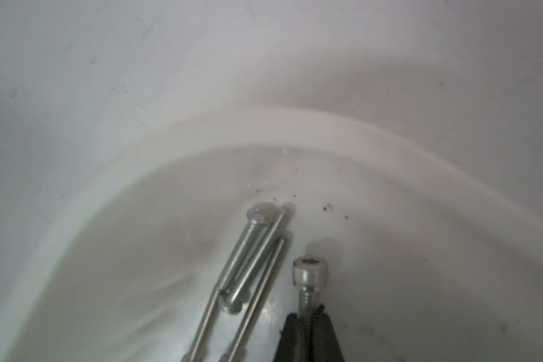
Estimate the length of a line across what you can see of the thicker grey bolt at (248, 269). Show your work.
Real span ≈ 4.4 cm
Opposite edges: (227, 311), (282, 206)
Span in pixels = √((282 - 227)² + (311 - 206)²) = 119 px
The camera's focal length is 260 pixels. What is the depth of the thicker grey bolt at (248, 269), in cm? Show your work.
Distance = focal length × real span / span in pixels = 260 × 4.4 / 119 = 9.6 cm
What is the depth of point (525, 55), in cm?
9.5
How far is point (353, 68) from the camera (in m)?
0.102
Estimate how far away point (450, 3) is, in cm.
9.8
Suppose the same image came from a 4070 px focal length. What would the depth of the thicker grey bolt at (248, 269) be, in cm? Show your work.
Distance = focal length × real span / span in pixels = 4070 × 4.4 / 119 = 150.5 cm
